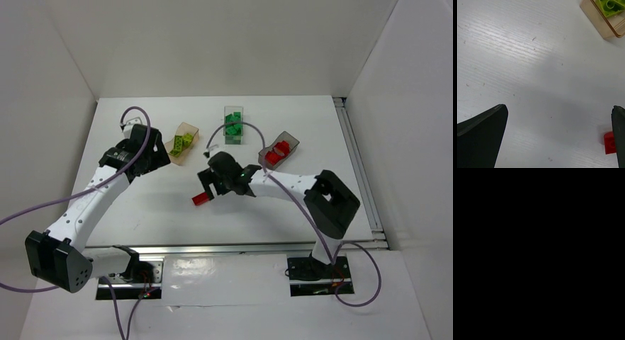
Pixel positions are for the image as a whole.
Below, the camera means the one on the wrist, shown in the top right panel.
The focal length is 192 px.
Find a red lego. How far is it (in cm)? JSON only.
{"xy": [609, 142], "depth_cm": 32.5}
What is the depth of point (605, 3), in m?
0.29
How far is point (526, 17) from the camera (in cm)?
30.4
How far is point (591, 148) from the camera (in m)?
0.35
